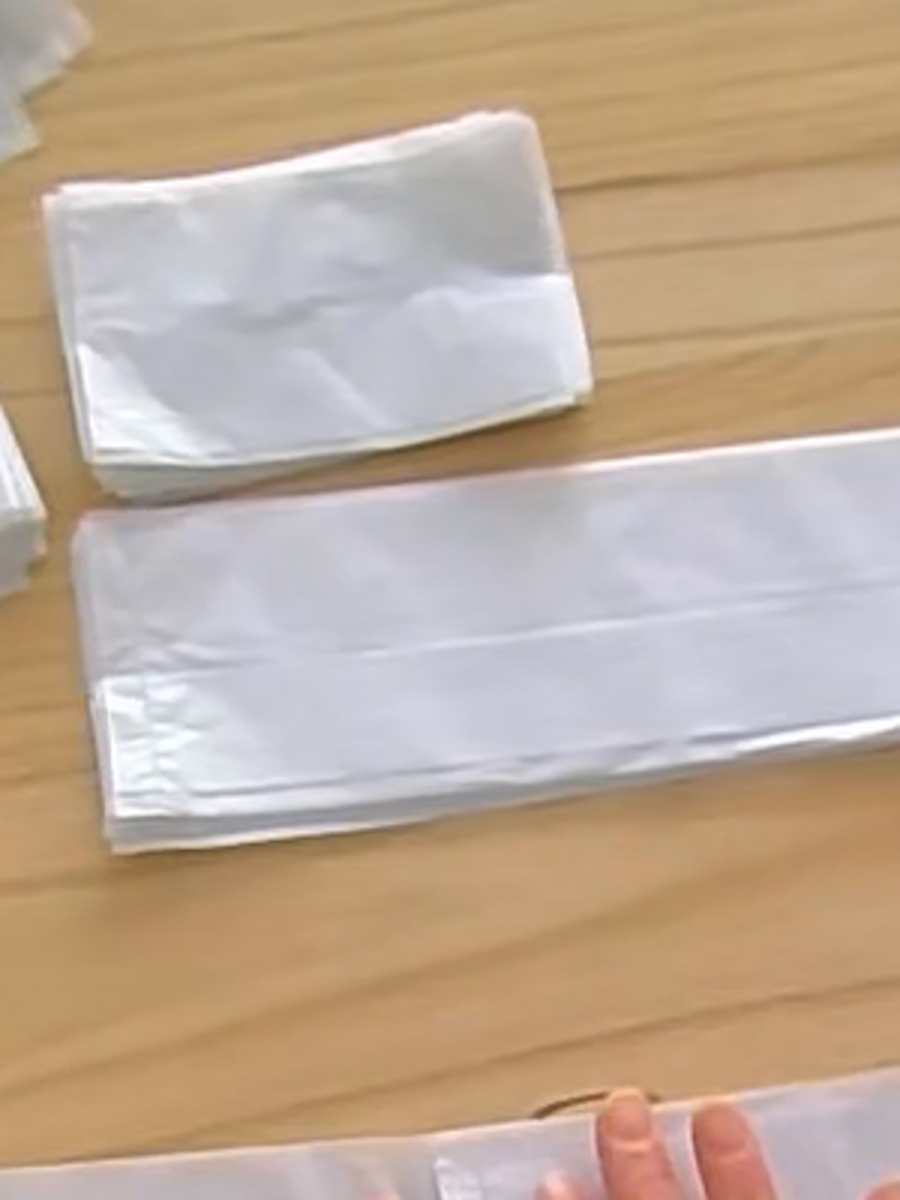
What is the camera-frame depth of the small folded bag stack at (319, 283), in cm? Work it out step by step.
Edges: (62, 351), (569, 262)
Real size across the line of sight ≈ 13.4 cm
Apparent size = √((569 - 62)² + (351 - 262)²) = 515 px
Focal length ≈ 1920 px
Depth = focal length × real size / apparent size = 1920 × 13.4 / 515 = 50.0 cm
